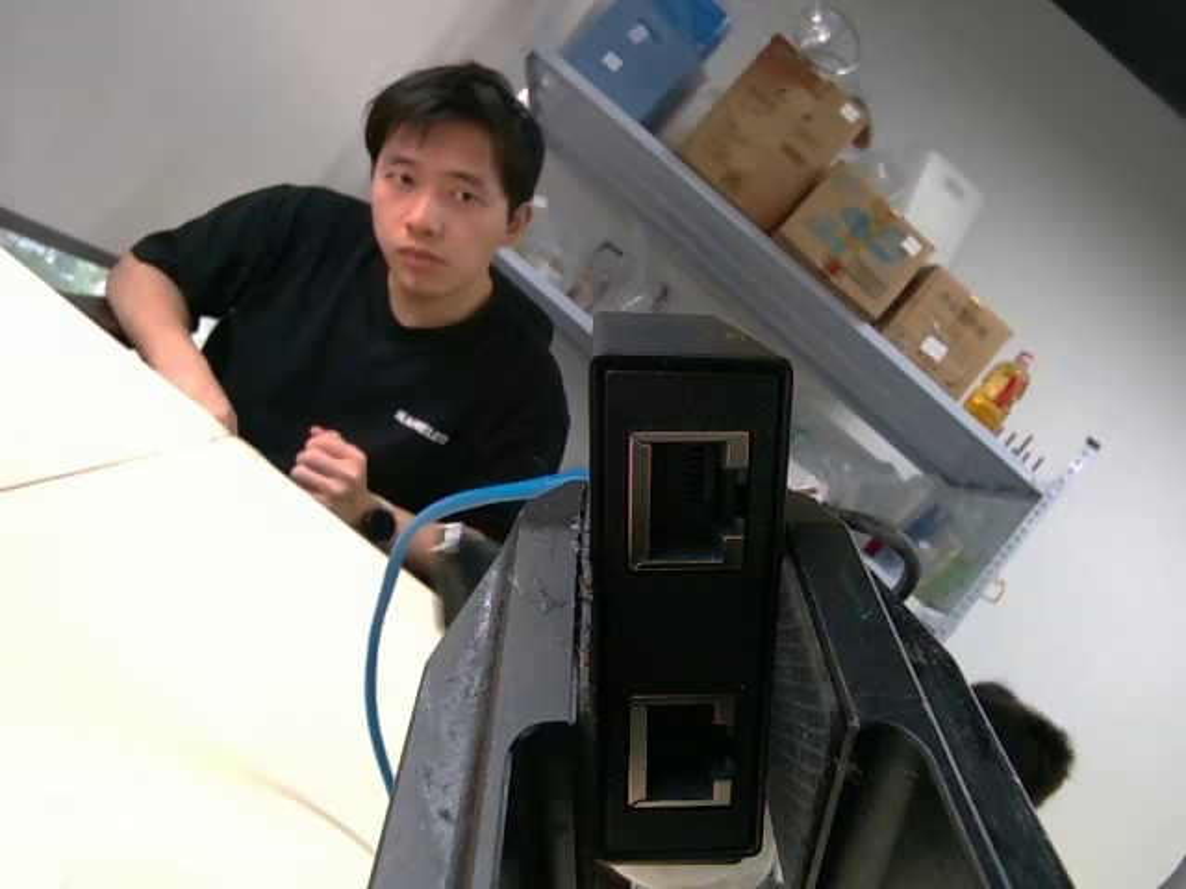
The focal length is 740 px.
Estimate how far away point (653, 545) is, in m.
0.077
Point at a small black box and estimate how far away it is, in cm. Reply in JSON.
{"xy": [690, 399], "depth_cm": 7.3}
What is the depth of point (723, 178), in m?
1.438
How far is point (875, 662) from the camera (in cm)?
6.3
